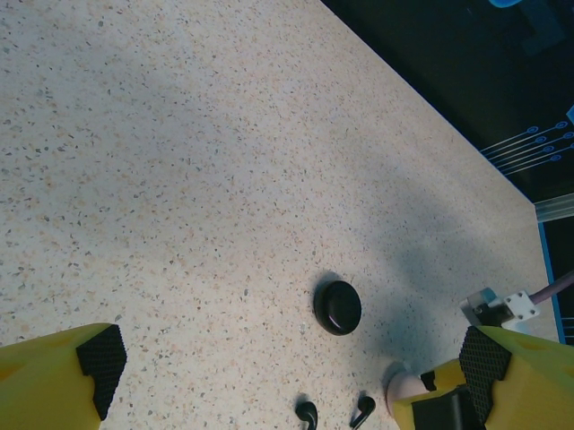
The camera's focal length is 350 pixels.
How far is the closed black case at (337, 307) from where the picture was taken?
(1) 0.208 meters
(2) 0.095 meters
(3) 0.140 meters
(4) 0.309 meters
(4) 0.309 meters
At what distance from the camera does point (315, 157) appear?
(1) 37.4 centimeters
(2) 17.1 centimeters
(1) 37.4 centimeters
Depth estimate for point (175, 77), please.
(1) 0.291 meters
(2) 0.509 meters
(1) 0.291 meters
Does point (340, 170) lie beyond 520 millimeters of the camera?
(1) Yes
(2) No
(2) No
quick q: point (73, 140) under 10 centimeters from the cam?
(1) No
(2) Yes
(1) No
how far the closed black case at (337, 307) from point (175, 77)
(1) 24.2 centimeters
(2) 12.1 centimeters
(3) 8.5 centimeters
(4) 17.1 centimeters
(1) 24.2 centimeters
